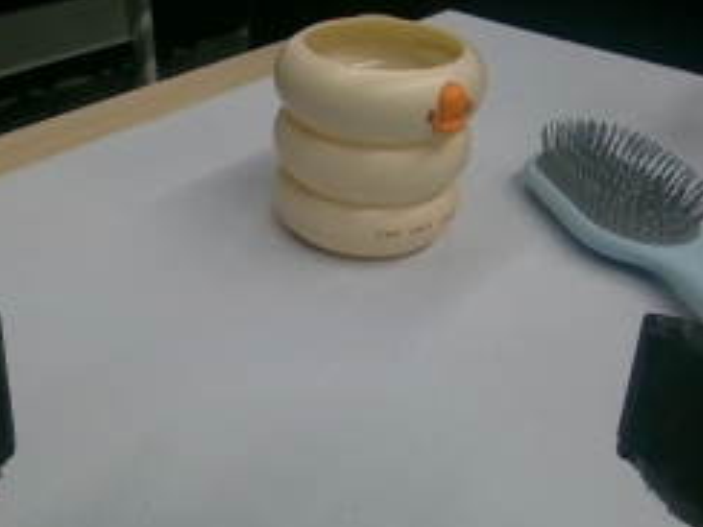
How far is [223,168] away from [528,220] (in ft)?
0.627

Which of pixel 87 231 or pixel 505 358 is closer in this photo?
pixel 505 358

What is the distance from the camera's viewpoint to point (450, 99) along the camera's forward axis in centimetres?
28.8

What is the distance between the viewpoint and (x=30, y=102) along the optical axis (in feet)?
6.390

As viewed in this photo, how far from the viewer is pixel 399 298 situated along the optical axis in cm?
31.9

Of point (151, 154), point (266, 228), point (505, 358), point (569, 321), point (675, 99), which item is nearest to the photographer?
point (505, 358)

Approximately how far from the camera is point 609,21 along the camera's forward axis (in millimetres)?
746

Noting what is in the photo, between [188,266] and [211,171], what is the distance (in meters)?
0.100

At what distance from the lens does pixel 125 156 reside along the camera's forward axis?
0.406 metres

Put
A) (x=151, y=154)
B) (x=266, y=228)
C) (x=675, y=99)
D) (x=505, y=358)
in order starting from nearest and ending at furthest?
(x=505, y=358) → (x=266, y=228) → (x=151, y=154) → (x=675, y=99)

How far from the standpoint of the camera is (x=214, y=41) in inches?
94.80

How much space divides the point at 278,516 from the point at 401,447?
57 millimetres

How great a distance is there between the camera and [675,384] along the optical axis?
0.086 m

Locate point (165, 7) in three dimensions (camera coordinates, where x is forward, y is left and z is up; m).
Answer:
(2.121, 0.641, 0.883)

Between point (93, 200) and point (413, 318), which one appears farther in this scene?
point (93, 200)

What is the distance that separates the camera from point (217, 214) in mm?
362

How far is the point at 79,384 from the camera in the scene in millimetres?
249

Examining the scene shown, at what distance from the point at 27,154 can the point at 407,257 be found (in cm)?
29.6

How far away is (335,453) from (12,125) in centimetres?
194.4

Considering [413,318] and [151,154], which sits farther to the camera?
[151,154]

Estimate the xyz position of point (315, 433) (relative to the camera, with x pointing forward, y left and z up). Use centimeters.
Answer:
(24.6, 1.5, -6.7)

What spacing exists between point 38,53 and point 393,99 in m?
1.674

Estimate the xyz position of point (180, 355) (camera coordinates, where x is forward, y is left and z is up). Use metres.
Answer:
(0.269, 0.076, -0.041)
